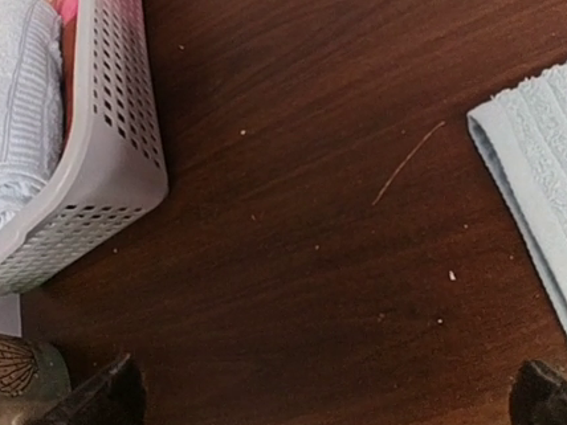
Ignoring sideways offset, the towel near [9, 151] is ahead of the fingertips along the gripper's axis by 116 mm.
Right now, the basket near [109, 180] is 176 mm from the gripper tips.
The in-plane displacement between the gripper axis and the towel near [9, 151] amounts to 167 mm left and 11 mm up.
